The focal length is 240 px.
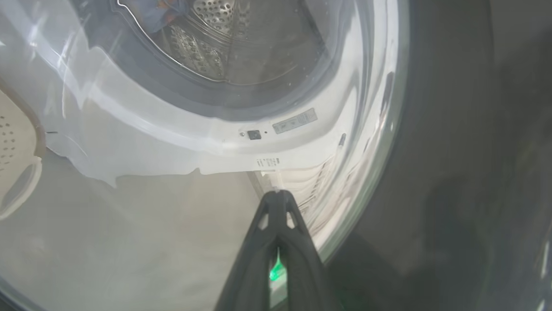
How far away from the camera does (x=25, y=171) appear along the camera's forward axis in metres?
0.35

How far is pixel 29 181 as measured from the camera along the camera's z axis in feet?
1.13

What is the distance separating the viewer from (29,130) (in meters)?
0.35

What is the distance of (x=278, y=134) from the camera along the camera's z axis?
1.261ft
